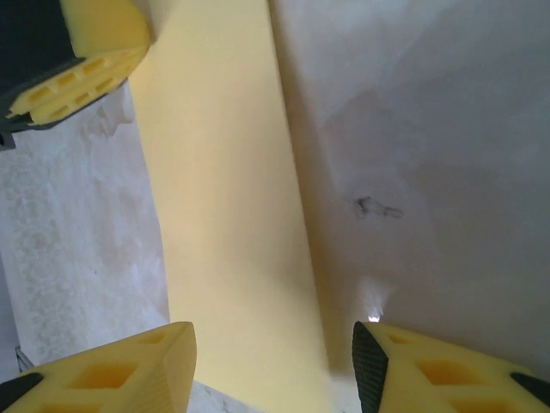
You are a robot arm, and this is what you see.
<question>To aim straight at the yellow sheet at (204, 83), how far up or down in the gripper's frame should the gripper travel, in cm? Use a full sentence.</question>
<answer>In end-effector coordinates, the vertical delta from the gripper's pointing axis to the yellow sheet is 6.0 centimetres up.</answer>
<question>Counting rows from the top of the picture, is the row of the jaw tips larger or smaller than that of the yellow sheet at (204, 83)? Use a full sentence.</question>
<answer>The row number is larger for the jaw tips.</answer>
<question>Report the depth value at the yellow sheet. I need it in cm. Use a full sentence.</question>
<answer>Measured from the camera, the yellow sheet is 13.1 centimetres away.</answer>
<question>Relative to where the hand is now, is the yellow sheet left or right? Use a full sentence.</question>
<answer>With respect to the fingers, the yellow sheet is located on the left.</answer>
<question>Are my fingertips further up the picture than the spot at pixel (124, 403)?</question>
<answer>Yes.</answer>
